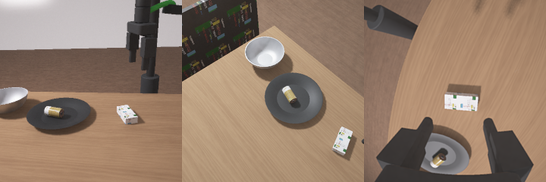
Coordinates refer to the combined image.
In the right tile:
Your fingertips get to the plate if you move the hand 2in left, 9in down and 7in forward.
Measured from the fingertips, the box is 6in away.
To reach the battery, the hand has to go left.
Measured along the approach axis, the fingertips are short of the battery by 6in.
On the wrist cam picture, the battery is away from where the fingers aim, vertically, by 10in down.
